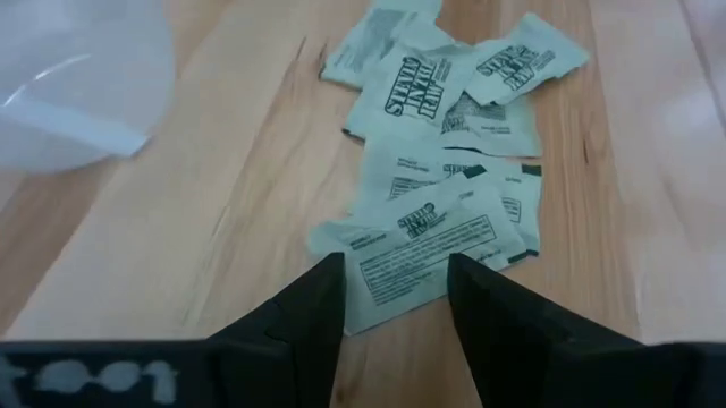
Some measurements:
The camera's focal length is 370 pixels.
Query: Along the viewing direction, how far away is the spot at x=285, y=302? Measure in centimeters. Roughly is fine.
Result: 7
Query: Depth of the spot at x=52, y=122 from the viewer? Measure in centimeters. Roughly is fine.
Result: 13
Query: Tell me the distance from the camera to the spot at x=171, y=190. Measure in centimeters. Roughly is fine.
Result: 12
Query: The spot at x=661, y=103 or the spot at x=362, y=326, which one's closer?
Result: spot at x=362, y=326
Query: How far does the spot at x=142, y=264 lie from the point of view of this shot? Measure in centimeters. Roughly is fine.
Result: 11
Query: Tell me the distance from the viewpoint to the spot at x=522, y=266. Measure in centimeters. Roughly is fine.
Result: 11
